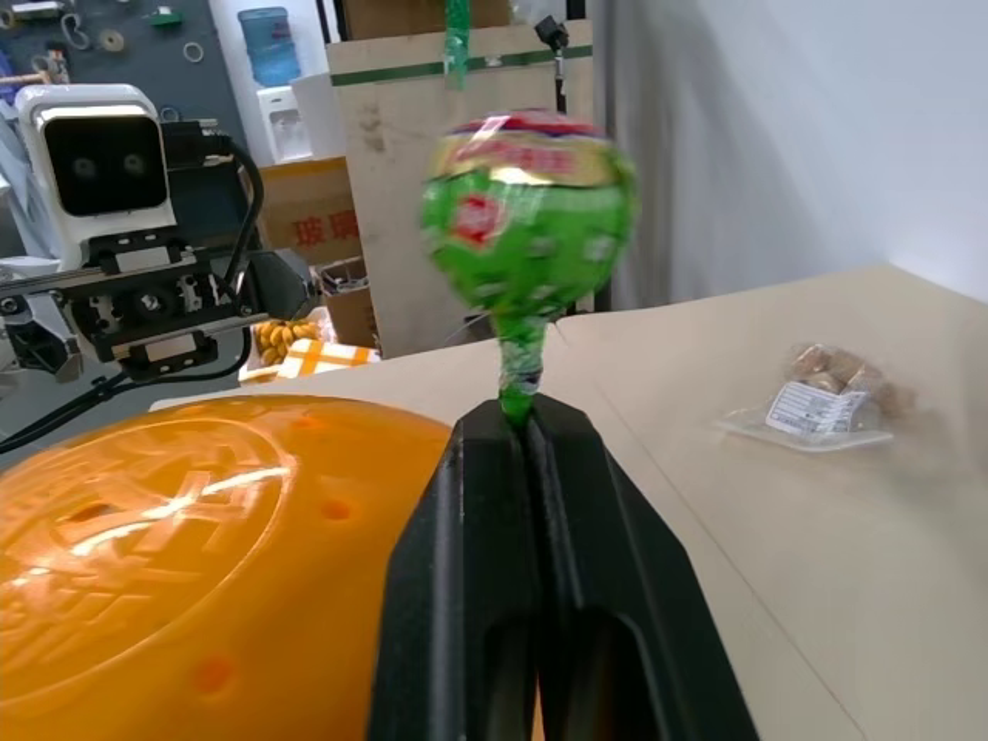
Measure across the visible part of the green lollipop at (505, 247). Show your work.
Physical size: about 2.8 cm
Endpoints: (425, 200), (585, 294)
Size in the image = sqrt((585 - 425)^2 + (294 - 200)^2) = 186 px
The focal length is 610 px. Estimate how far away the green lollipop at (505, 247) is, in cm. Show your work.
Distance = focal length * physical size / size in the image = 610 * 2.8 / 186 = 9.2 cm
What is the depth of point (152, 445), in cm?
12.5
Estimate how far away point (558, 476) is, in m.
0.073
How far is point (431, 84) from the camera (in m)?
0.911
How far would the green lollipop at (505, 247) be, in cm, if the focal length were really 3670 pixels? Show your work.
Distance = focal length * physical size / size in the image = 3670 * 2.8 / 186 = 55.2 cm
